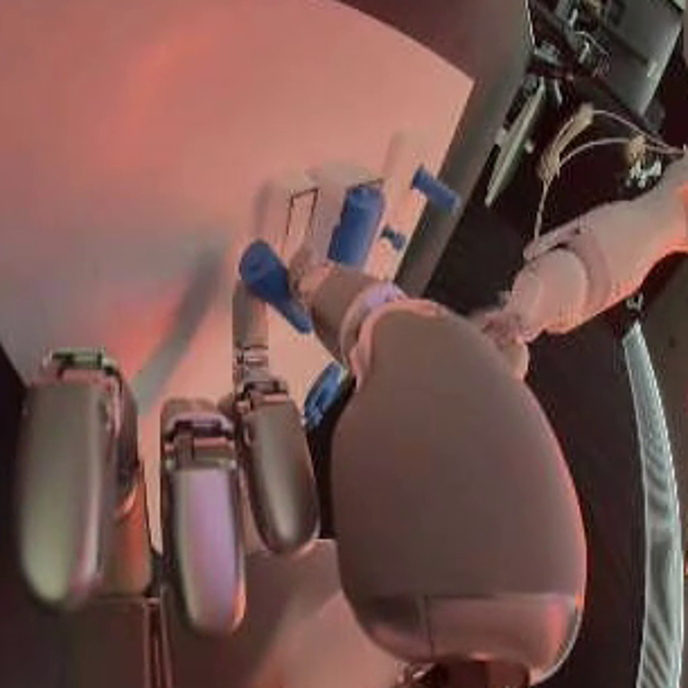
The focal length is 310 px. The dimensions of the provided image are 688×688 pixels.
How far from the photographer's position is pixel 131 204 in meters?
0.077

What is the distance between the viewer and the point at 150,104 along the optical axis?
6.6 centimetres

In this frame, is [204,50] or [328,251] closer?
[204,50]

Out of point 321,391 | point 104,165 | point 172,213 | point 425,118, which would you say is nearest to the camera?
point 104,165

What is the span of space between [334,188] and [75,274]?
113mm

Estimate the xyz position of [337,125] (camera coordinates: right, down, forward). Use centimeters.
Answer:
(-0.2, -8.9, 13.9)

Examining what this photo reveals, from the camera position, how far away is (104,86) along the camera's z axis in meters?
0.053

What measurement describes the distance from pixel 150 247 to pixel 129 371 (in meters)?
0.046

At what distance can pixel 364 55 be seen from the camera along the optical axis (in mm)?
127

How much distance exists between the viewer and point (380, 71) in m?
0.142

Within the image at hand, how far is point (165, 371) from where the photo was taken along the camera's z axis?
127 millimetres

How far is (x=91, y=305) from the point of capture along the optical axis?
0.079 m

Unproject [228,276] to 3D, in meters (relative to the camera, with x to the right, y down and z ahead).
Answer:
(-0.053, -0.026, 0.133)

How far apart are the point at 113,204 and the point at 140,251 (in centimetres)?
1.8

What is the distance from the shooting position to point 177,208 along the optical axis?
0.092 meters

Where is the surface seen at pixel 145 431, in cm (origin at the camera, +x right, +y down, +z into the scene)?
(-10.3, 3.6, 13.4)

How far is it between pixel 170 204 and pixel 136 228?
0.014 m

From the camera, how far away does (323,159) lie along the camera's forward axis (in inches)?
5.73

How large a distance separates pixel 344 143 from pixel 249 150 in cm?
6.5

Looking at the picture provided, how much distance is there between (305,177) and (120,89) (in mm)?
90

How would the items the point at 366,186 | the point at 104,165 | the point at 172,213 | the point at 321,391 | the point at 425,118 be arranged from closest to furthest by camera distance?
the point at 104,165 < the point at 172,213 < the point at 366,186 < the point at 425,118 < the point at 321,391

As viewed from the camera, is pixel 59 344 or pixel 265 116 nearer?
pixel 59 344

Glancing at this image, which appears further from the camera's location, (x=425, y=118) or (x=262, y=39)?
(x=425, y=118)
